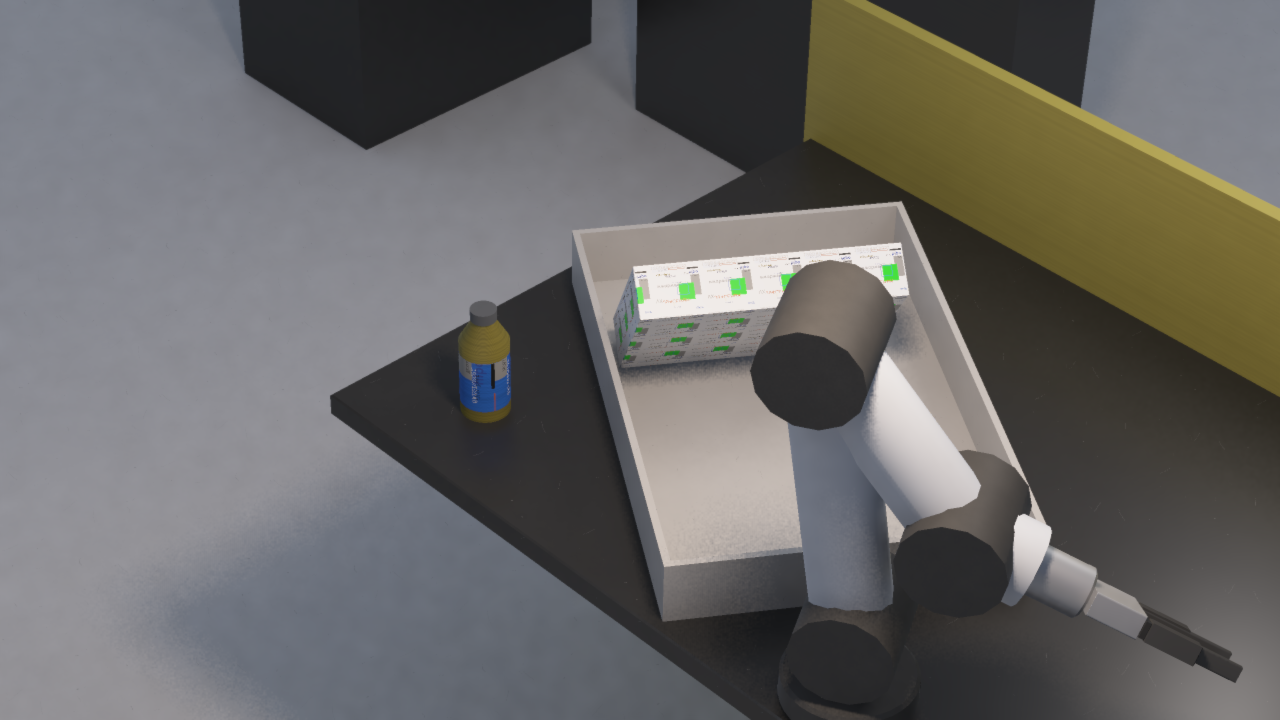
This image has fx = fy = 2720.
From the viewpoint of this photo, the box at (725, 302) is 2.9 m away.
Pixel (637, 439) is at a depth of 3.0 m.
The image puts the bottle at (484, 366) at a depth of 3.0 m.
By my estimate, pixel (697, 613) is 2.8 m from the camera.
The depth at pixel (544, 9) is 4.9 m.
